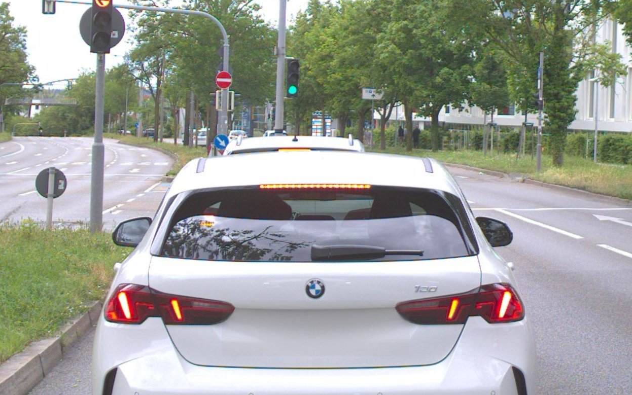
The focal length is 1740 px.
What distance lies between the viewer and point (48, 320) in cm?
1262

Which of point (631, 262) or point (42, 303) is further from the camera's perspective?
point (631, 262)

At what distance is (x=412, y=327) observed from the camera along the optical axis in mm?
6517

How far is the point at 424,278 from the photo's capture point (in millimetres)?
6493

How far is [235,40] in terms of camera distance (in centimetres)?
6499

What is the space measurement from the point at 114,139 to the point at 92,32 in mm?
1412

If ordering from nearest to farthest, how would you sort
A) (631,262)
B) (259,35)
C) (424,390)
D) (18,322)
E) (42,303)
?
(424,390) → (18,322) → (42,303) → (631,262) → (259,35)

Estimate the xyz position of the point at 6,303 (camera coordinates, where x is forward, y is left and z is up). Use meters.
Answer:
(13.06, 2.31, -0.79)

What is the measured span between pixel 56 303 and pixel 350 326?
7.18m

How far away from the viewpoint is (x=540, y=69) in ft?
221

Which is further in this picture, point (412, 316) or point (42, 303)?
point (42, 303)

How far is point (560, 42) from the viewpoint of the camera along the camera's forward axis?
2526 inches

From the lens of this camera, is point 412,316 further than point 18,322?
No

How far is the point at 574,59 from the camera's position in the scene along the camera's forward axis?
64.6 m

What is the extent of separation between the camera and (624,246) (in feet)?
82.9

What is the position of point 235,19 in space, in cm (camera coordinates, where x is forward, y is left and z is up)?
(6612, 306, 676)

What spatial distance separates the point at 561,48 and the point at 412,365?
58713mm

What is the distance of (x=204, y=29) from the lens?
66.3 metres

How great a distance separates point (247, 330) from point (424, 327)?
665 mm

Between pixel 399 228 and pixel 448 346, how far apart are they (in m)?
0.48

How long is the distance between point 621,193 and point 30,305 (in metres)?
30.7

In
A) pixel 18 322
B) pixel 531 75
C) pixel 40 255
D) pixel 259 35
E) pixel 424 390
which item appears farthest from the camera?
pixel 531 75

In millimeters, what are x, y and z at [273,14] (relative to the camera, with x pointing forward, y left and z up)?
(79418, 1948, 8290)
